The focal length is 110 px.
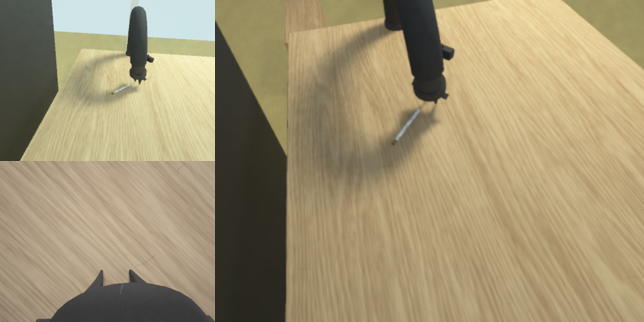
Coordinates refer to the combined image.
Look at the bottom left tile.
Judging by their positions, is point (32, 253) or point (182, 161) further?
point (32, 253)

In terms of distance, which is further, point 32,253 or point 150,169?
point 32,253

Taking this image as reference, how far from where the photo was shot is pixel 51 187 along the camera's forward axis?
0.122 meters

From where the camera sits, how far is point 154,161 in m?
0.108

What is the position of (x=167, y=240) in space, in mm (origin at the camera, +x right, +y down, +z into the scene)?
(60, -2, 115)

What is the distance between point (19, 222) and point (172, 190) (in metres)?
0.165

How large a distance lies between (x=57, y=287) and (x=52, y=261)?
31mm

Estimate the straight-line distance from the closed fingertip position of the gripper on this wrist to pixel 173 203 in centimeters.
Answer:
8.8

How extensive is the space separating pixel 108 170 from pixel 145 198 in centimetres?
4.6

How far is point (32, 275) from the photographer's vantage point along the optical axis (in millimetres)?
136

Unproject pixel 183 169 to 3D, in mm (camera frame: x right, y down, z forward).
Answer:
(71, -67, 106)

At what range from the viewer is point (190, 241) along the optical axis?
0.113 meters

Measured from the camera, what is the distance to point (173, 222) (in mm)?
112

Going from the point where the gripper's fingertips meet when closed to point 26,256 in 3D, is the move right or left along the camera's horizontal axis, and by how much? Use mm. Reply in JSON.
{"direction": "left", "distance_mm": 104}

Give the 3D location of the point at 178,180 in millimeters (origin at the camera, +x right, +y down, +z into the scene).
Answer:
(67, -57, 108)

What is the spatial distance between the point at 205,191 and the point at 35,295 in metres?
0.213

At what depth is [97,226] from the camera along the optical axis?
4.76 inches

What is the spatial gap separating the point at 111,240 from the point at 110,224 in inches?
0.65

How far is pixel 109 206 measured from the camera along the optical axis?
0.117m

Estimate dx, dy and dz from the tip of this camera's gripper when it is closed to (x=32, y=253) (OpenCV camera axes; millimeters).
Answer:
(-96, -17, 12)

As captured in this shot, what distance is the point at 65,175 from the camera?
4.68 inches

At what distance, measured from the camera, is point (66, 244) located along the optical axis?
0.127 metres

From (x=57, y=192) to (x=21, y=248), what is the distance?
3.06 inches
